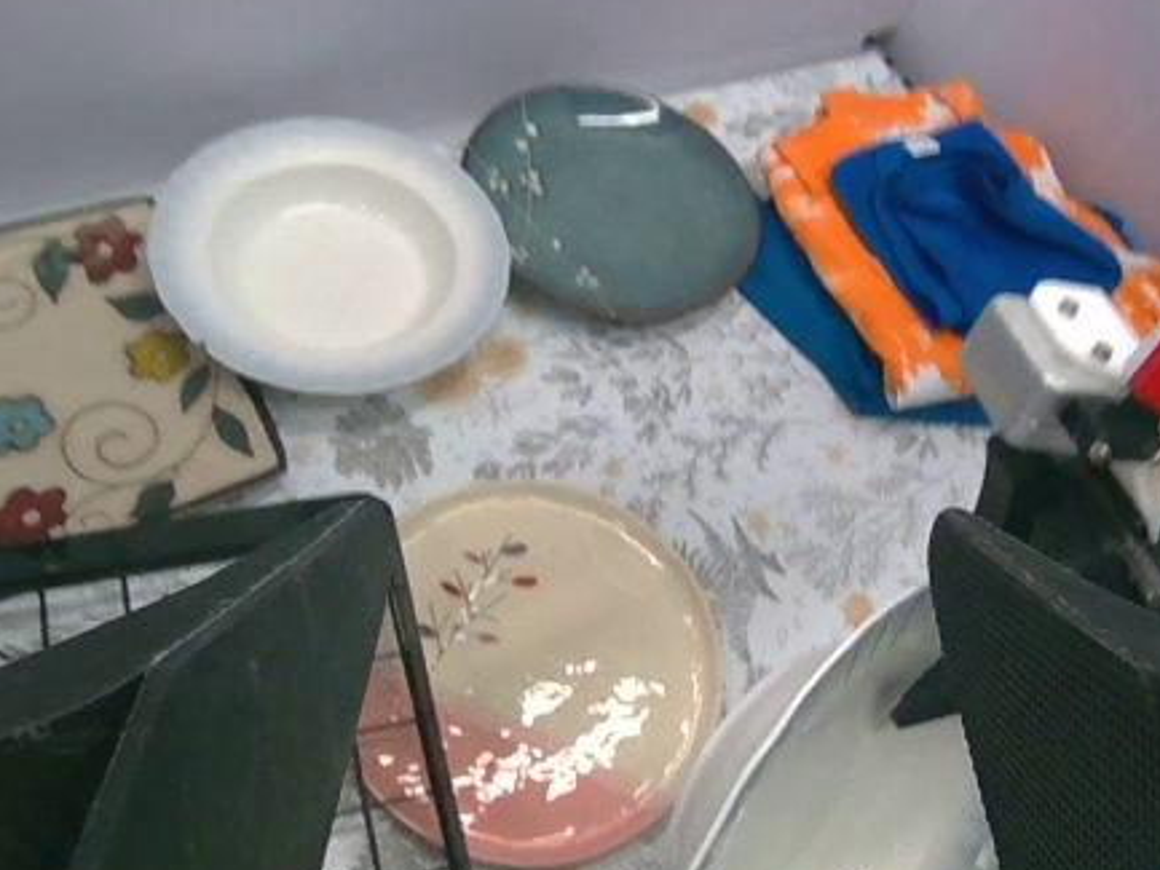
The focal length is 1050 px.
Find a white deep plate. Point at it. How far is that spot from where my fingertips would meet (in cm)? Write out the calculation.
Where the fingertips would meet: pixel (652, 530), depth ≈ 14.9 cm
White deep plate: pixel (328, 258), depth ≈ 65.4 cm
Ahead = object depth - fingertip depth = 65.4 - 14.9 = 50.5 cm
Right of the fingertips ≈ -20.7 cm
Down from the fingertips ≈ -10.8 cm
Distance = sqrt(ahead^2 + right^2 + down^2) = sqrt(50.5^2 + (-20.7)^2 + (-10.8)^2) = 55.6 cm
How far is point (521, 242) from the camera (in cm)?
70.3
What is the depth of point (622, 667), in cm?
57.5
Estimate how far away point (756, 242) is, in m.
0.745
